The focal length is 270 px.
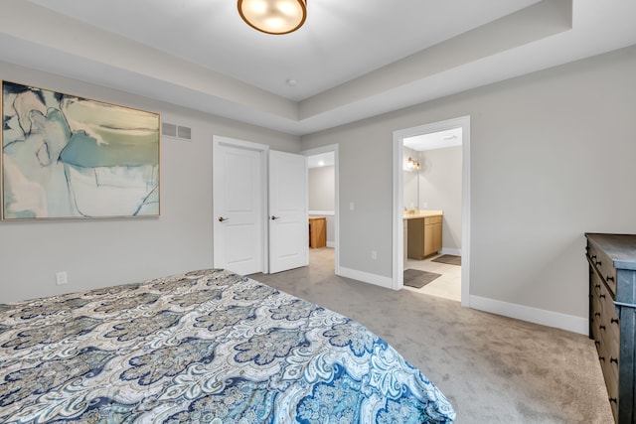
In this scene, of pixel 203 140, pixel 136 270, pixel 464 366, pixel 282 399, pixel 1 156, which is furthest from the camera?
pixel 203 140

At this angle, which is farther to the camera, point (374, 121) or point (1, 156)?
point (374, 121)

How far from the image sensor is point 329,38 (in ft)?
7.78

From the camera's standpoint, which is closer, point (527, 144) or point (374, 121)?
point (527, 144)

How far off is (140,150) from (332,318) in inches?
112

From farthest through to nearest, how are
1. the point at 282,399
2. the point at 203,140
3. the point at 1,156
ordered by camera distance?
the point at 203,140 → the point at 1,156 → the point at 282,399

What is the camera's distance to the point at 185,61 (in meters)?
2.73

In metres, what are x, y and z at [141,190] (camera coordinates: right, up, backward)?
(-1.93, 0.24, -2.90)

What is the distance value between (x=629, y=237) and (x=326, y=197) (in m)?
5.76

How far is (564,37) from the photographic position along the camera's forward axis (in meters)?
1.92

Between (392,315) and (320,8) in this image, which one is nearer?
(320,8)

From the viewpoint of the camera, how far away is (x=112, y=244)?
109 inches

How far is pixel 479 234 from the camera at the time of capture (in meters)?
2.77

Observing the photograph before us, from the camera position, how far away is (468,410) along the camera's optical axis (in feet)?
4.81

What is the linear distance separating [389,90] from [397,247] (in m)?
1.90

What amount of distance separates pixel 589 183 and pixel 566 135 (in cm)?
44

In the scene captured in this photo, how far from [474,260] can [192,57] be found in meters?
3.59

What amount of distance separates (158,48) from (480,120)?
3256 millimetres

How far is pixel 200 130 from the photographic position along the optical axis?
11.2 feet

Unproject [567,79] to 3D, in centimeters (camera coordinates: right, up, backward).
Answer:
(214, 113, -228)

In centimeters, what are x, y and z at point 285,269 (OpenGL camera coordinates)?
(-53, -95, -438)

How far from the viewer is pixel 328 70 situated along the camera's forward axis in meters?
2.93

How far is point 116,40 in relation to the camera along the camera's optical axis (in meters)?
2.31
